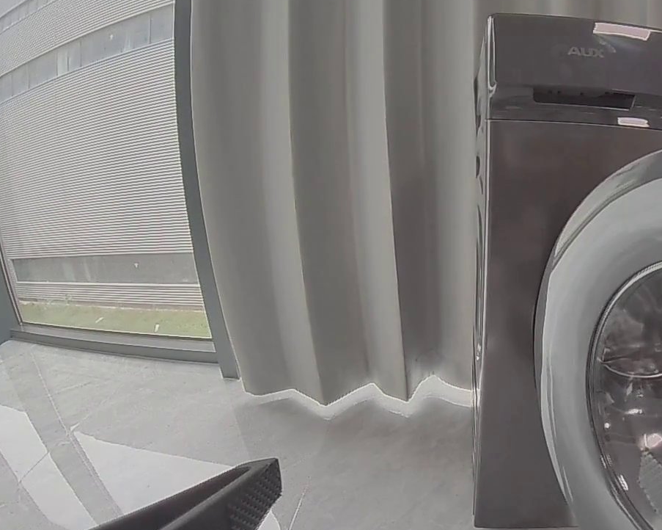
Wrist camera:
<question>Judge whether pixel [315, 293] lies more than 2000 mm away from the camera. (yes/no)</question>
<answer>no</answer>
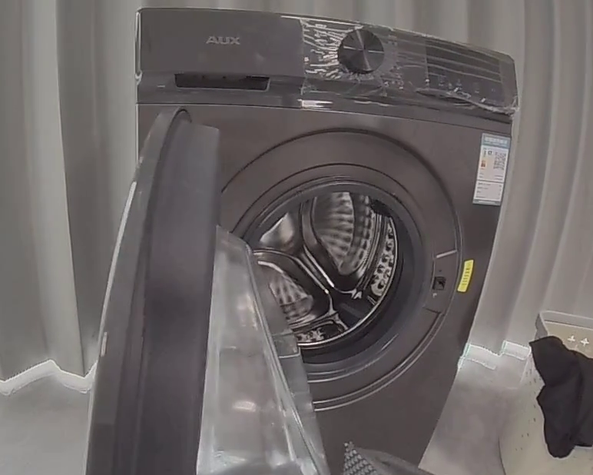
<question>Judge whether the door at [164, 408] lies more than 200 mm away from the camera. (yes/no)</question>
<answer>no</answer>
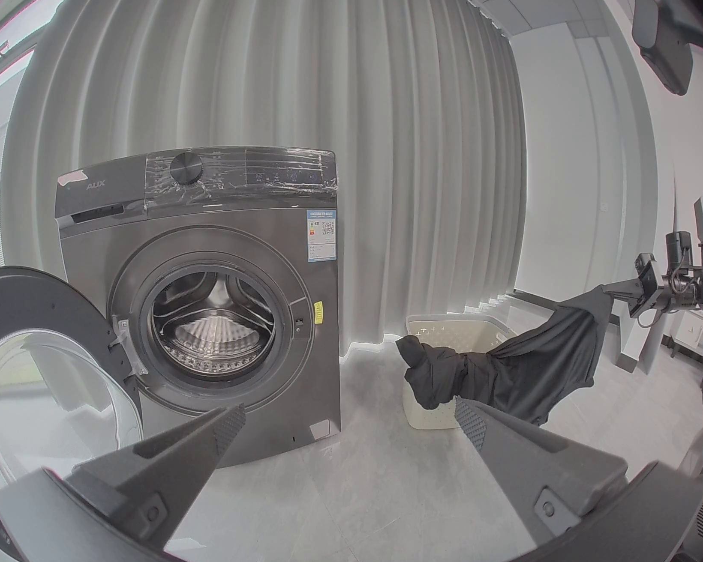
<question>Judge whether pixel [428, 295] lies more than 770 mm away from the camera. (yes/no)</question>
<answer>yes</answer>
